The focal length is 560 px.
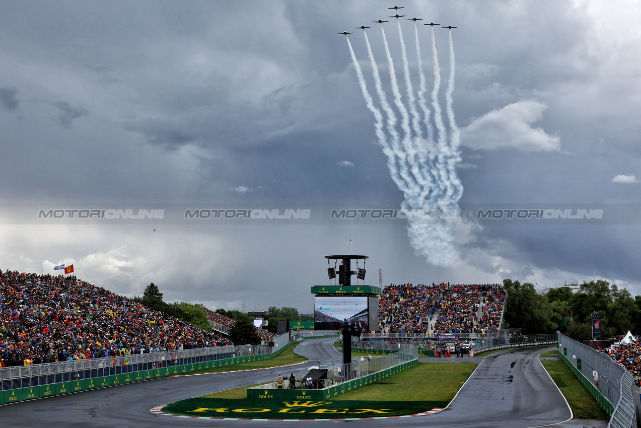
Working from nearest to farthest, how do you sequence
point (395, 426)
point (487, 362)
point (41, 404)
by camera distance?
point (395, 426) < point (41, 404) < point (487, 362)

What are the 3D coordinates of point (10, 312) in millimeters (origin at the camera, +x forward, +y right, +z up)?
(37656, -21014, -6703)

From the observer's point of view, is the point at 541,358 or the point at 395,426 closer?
the point at 395,426

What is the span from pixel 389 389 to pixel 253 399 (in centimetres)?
1039

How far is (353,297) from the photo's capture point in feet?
232

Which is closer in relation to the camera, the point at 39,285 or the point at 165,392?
the point at 165,392

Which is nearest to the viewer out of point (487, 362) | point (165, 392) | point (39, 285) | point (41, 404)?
point (41, 404)

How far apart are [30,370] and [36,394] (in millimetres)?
1573

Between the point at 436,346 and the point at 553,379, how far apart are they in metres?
30.9

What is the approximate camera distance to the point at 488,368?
170ft

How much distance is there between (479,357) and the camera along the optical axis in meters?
66.1

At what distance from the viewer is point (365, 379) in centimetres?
4097

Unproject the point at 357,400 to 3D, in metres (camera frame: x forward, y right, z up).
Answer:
(33.22, 2.20, -11.12)

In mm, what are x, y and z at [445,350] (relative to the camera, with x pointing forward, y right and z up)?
(69812, 15684, -17171)

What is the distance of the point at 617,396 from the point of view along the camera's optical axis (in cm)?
2384

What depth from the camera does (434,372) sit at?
49.1m

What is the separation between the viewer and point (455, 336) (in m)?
77.1

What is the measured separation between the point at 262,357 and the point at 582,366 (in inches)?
1484

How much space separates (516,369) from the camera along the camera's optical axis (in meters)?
49.8

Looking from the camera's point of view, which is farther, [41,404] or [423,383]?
[423,383]

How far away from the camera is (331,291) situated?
71938 mm

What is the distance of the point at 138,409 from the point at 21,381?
7202 mm

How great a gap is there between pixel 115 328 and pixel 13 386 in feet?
51.4
